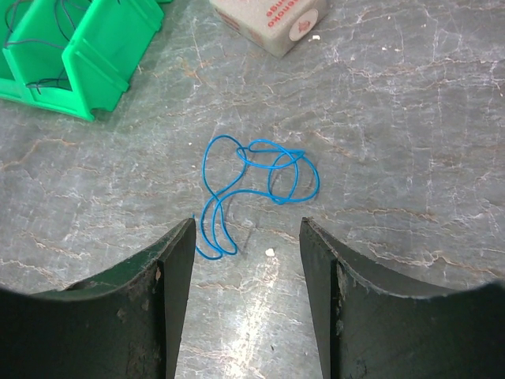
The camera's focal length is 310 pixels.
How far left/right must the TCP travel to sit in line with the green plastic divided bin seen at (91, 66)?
161 millimetres left
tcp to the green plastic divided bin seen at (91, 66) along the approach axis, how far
222 millimetres
